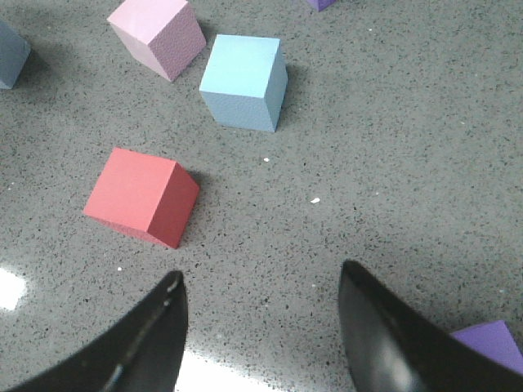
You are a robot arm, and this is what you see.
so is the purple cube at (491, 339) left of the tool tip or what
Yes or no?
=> No.
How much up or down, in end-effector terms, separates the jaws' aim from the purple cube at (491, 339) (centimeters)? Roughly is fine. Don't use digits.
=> Ten centimetres down.
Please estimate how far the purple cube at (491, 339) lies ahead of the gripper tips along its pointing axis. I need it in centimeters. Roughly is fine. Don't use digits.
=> Ten centimetres.
